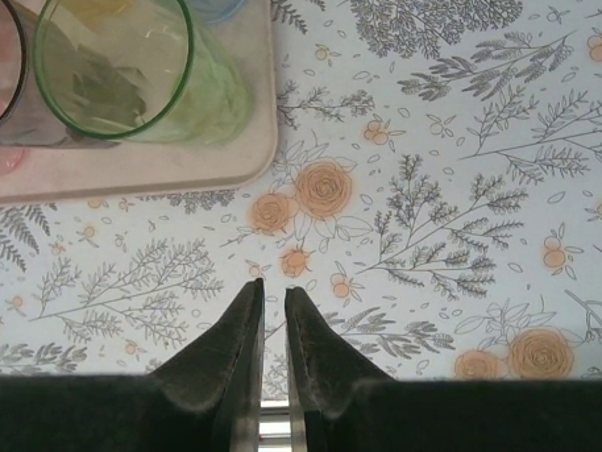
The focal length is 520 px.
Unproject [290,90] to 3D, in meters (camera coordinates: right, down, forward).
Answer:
(-0.008, -0.095, 0.366)

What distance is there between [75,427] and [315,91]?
1.132ft

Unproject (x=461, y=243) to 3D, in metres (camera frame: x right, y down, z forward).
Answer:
(0.107, 0.011, 0.348)

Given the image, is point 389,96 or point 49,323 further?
point 49,323

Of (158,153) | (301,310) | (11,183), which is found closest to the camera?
(301,310)

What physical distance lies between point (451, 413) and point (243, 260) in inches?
13.53

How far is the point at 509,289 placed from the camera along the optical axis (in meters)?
0.344

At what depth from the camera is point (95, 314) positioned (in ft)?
1.312

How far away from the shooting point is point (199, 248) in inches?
15.04

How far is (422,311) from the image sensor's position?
0.355 m

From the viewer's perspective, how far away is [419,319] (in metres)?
0.355

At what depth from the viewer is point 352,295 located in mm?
363

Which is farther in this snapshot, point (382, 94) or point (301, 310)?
point (382, 94)

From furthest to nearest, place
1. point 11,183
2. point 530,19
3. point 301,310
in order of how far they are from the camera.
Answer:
point 11,183 > point 530,19 > point 301,310

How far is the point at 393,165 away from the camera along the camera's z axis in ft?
1.164

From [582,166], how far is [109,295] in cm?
34.6

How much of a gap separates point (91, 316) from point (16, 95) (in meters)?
0.208

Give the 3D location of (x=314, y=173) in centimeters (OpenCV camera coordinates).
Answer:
(0.9, -3.7, 36.5)

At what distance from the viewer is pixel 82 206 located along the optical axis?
15.69 inches

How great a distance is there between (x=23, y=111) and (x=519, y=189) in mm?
296

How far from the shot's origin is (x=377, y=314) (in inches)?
14.17

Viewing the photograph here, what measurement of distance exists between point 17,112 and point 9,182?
0.183m
